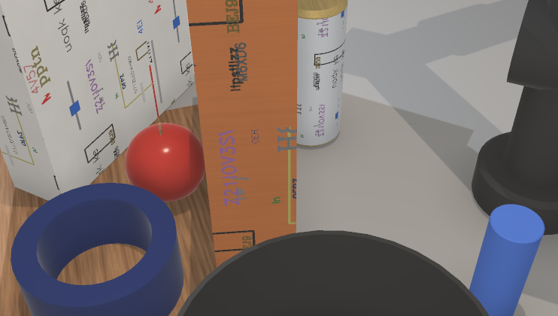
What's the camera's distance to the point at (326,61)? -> 21.1 inches.
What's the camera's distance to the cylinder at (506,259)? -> 16.3 inches.
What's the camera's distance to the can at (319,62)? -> 21.0 inches.
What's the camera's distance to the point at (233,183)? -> 16.6 inches.
